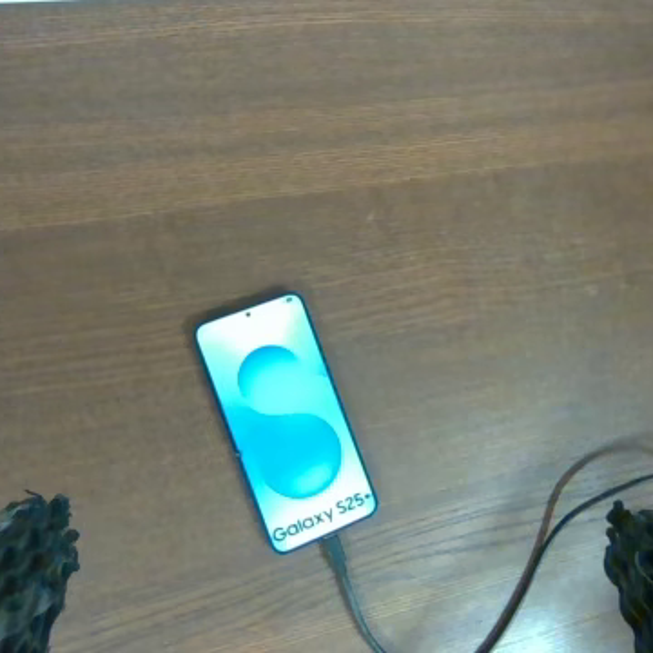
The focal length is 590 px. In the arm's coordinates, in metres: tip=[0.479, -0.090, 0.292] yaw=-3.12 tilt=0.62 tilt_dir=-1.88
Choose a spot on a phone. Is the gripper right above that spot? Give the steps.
Phone: at (282, 407)
Going straight down, the gripper lands at: (248, 436)
Error right in the image ≈ 0.020 m
Error up in the image ≈ 0.019 m
Image right, in the arm's axes = (cos(yaw), sin(yaw)) = (cos(-3.12), sin(-3.12)) = (-1.000, -0.022)
Image up, in the arm's axes = (-sin(yaw), cos(yaw)) = (0.022, -1.000)
Move = error right × image right + error up × image up = 0.020 × (-1.000, -0.022) + 0.019 × (0.022, -1.000) = (-0.020, -0.019) m
Goal = tip + move = (0.479, -0.090) + (-0.020, -0.019) = (0.459, -0.109) m
Length of the move = √((-0.020)² + (-0.019)²) = 0.028 m
Lined up (within 0.02 m)? 0.028 ≥ 0.02, so no
